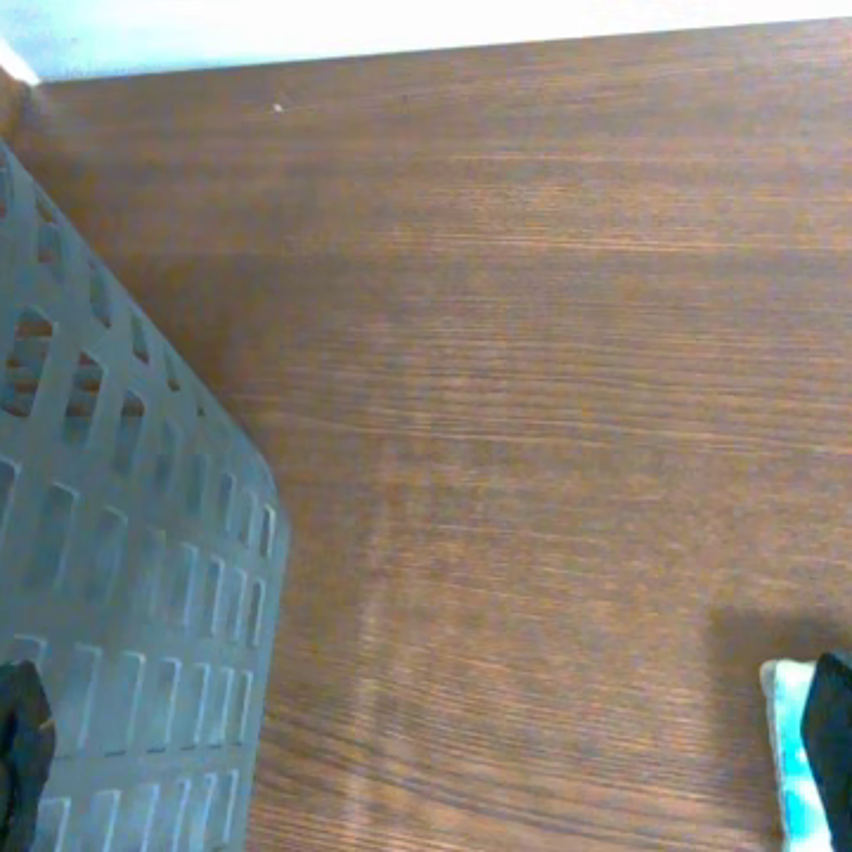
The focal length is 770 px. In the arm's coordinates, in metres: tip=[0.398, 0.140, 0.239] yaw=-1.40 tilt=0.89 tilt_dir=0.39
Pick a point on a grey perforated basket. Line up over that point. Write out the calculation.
Grey perforated basket: at (1, 507)
Spot straight below the gripper: (586, 739)
Gap right in the image ≈ -0.104 m
Gap up in the image ≈ 0.042 m
Image right, in the arm's axes = (cos(yaw), sin(yaw)) = (cos(-1.40), sin(-1.40)) = (0.170, -0.985)
Image up, in the arm's axes = (-sin(yaw), cos(yaw)) = (0.985, 0.170)
Move = gap right · image right + gap up · image up = -0.104 · (0.170, -0.985) + 0.042 · (0.985, 0.170) = (0.024, 0.110) m
New position = tip + move = (0.398, 0.140) + (0.024, 0.110) = (0.422, 0.250) m
Length of the move = √(0.024² + 0.110²) = 0.113 m
Lined up before the move (within 0.02 m)? 0.113 ≥ 0.02, so no
